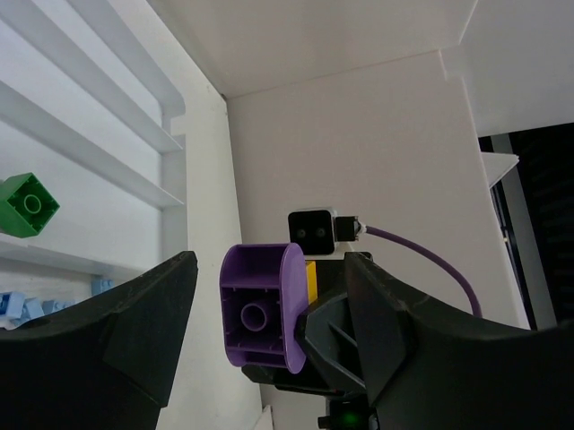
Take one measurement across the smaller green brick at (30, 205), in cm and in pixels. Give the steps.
True size ≈ 4.3 cm
Edge pixels: (30, 173), (30, 236)
Size in the image = 236 − 173 = 63 px
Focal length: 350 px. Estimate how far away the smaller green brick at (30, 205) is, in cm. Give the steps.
Depth = focal length × true size / size in the image = 350 × 4.3 / 63 = 23.9 cm
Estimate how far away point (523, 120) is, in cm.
122.1
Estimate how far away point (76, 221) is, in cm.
30.5
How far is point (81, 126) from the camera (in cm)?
32.9
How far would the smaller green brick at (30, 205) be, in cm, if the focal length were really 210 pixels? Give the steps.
Depth = focal length × true size / size in the image = 210 × 4.3 / 63 = 14.3 cm
